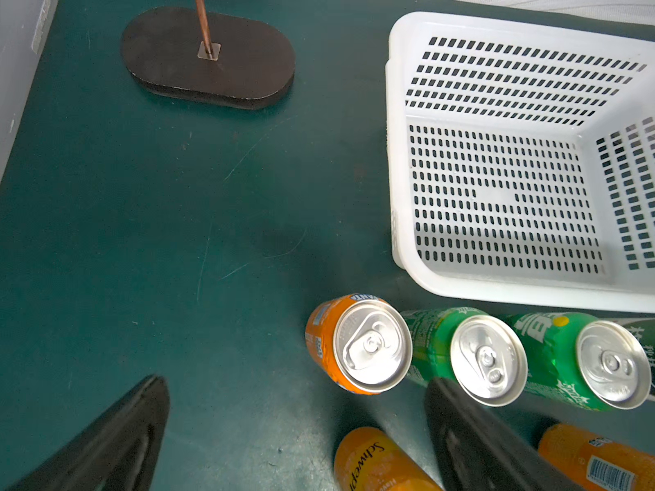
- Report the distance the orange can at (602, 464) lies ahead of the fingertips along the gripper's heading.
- 59 millimetres
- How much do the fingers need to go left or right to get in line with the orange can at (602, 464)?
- right 249 millimetres
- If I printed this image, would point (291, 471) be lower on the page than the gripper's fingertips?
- yes
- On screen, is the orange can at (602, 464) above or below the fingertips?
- below
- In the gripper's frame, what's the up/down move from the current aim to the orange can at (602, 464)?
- down 167 millimetres
